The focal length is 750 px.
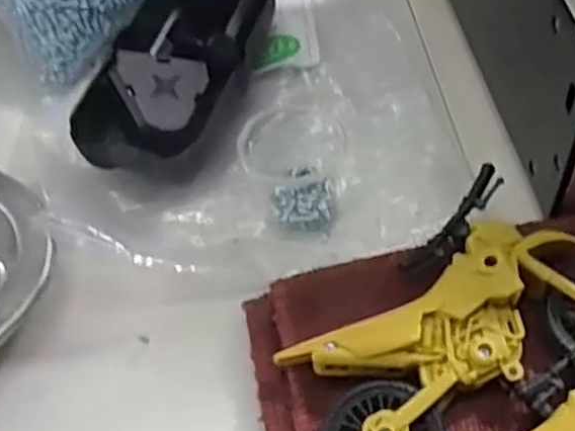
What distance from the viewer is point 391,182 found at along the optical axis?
29.9cm

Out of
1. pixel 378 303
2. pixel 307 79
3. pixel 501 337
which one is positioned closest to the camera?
pixel 501 337

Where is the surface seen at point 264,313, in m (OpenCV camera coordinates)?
(-0.007, 0.033, 0.256)

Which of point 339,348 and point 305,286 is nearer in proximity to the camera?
point 339,348

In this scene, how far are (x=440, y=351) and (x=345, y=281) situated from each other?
0.148 feet

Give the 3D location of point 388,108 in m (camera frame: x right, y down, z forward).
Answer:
(0.044, -0.046, 0.322)

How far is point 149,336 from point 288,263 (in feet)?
0.180

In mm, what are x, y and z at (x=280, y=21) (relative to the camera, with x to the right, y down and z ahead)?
(-2, -87, 350)

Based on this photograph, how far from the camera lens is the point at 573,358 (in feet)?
0.723

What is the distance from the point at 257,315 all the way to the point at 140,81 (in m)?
0.106

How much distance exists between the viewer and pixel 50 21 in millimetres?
331

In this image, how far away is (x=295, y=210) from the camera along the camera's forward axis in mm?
287

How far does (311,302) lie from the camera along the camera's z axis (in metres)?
0.256

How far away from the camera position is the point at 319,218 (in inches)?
11.28

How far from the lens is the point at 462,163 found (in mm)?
301

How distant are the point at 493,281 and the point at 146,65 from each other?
160 millimetres

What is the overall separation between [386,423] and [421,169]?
0.118 m

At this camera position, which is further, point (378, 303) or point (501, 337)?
point (378, 303)

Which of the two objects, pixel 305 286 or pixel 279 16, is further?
pixel 279 16

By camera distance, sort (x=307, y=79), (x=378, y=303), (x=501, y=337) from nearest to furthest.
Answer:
(x=501, y=337)
(x=378, y=303)
(x=307, y=79)

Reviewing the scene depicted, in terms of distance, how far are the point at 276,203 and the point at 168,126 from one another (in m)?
0.050

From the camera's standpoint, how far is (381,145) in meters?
0.311

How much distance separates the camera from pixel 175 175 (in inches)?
11.85
